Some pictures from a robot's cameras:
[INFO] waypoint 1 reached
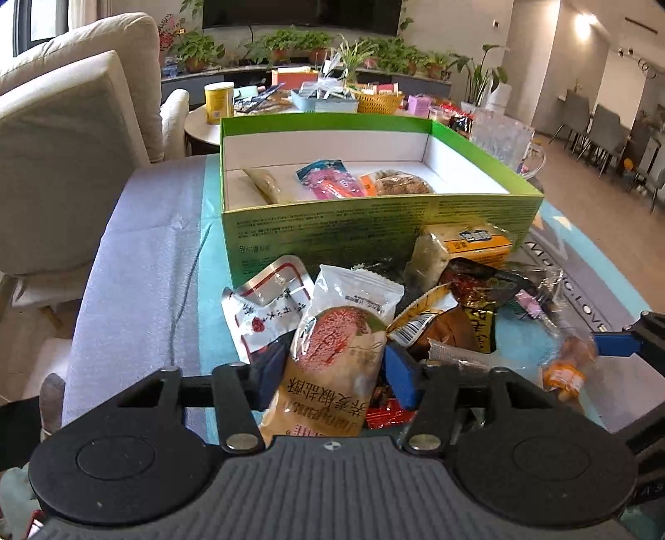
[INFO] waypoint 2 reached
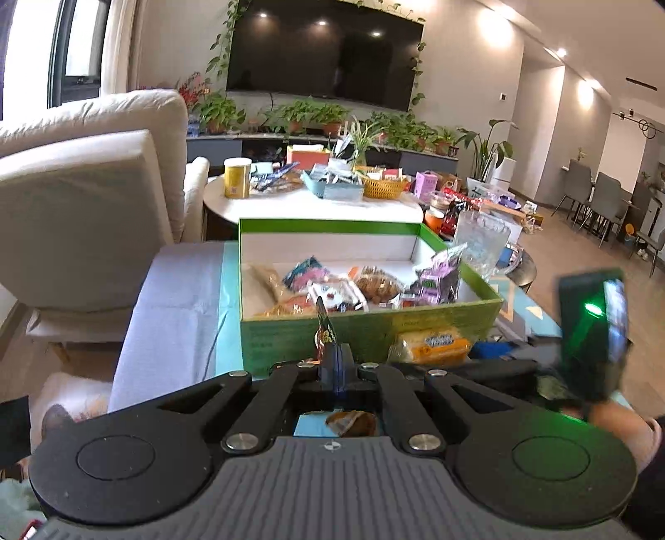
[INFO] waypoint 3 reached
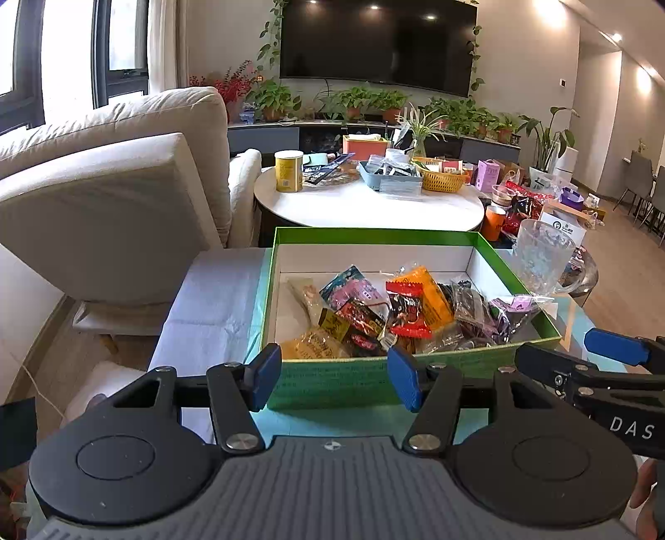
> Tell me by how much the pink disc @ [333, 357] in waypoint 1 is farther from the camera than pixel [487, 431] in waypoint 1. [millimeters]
80
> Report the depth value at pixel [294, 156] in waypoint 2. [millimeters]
1212
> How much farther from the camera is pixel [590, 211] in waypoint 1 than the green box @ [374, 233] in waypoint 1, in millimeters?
1758
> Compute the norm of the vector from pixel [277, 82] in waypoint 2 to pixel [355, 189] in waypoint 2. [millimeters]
1755
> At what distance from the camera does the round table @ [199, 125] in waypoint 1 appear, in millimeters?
762
